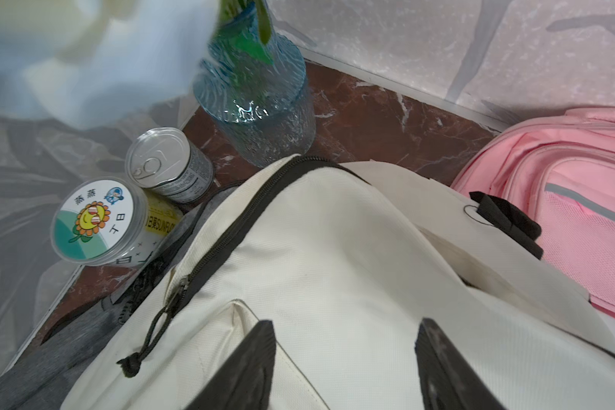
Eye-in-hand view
Query: Does the TCP fall short of the grey reflective strip after 42 cm along its heading? (yes/no)
Result: no
Query: How far does the grey reflective strip sit to either side of the jaws in centimeters?
Result: 23.9 to the right
